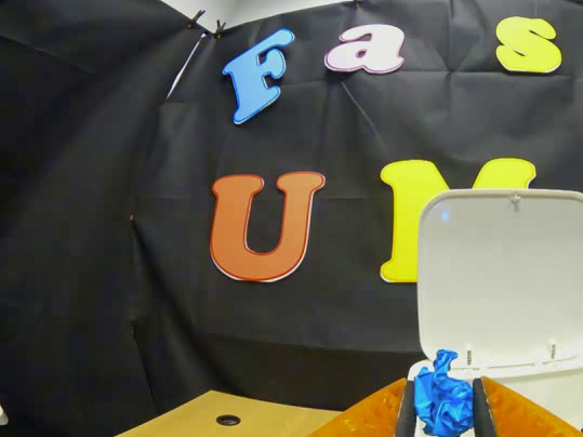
So how far away from us is the spot at [313, 239] in this picture? Answer in a sentence.
Measured from the camera, the spot at [313, 239] is 75.5 cm away.
The spot at [528, 321] to the spot at [214, 79], how far? Answer in a sentence.
The distance separating the spot at [528, 321] and the spot at [214, 79] is roughly 104.7 cm.
Is the spot at [354, 160] at a shallower depth than the spot at [528, 321]?
no
Check which of the spot at [546, 202] and the spot at [235, 190] is farther from the camera. Answer in a sentence.
From the camera's viewpoint, the farther of the spot at [546, 202] and the spot at [235, 190] is the spot at [235, 190].
Estimate how far from the lens the spot at [214, 79] is. Answer in a sentence.
The camera's distance to the spot at [214, 79] comes out to 97.7 cm.
Would the spot at [497, 239] be more than 60 cm from the camera in this shot?
no
